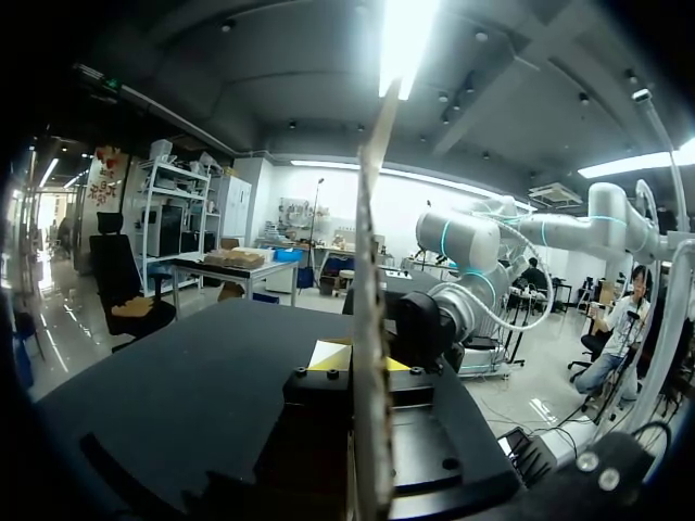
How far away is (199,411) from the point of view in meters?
0.22

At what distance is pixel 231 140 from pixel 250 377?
450.2 centimetres

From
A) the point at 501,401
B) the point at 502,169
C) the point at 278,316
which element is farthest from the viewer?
the point at 502,169

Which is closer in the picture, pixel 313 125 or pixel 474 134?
pixel 474 134

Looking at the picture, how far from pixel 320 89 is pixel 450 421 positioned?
155.13 inches

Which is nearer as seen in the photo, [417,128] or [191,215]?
[191,215]

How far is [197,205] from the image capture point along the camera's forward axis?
2.77m

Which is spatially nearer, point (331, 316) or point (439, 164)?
point (331, 316)

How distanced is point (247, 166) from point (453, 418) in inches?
198.95

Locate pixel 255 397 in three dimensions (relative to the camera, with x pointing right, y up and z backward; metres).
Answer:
(-0.162, -0.206, -0.294)

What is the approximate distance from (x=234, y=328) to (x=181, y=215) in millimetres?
2811

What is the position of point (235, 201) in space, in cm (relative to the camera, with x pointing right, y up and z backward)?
(-218.5, 119.4, -352.5)

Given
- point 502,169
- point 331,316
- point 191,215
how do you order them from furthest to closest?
point 502,169 > point 191,215 > point 331,316

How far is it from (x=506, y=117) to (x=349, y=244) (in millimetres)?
3842

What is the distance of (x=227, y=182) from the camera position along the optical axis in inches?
125.74

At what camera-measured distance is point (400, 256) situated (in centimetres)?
476.9

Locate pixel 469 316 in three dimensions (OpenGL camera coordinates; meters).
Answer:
(0.194, -0.084, -0.357)

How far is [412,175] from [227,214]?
3.82 metres

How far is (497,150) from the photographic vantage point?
348.3cm

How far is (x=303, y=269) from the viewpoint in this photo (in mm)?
4095

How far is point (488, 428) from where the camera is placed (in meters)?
0.25

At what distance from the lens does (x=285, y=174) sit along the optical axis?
15.337 ft

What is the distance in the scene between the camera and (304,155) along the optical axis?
4.17m
